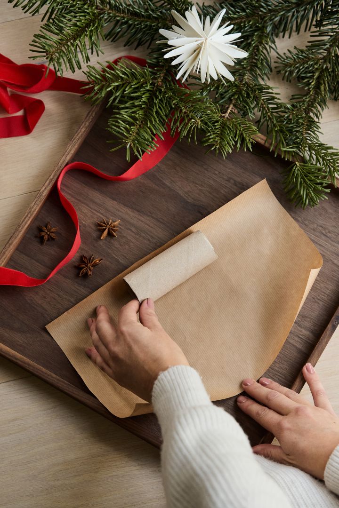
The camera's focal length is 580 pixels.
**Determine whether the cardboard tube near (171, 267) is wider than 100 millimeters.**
No

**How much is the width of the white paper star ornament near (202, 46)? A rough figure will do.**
95 millimeters

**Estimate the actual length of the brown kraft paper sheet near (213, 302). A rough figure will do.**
329 millimeters

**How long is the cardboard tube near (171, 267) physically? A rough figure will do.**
109 millimeters

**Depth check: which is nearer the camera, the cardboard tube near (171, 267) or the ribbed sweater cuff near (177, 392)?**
The ribbed sweater cuff

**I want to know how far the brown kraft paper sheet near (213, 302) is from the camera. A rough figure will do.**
720 millimeters

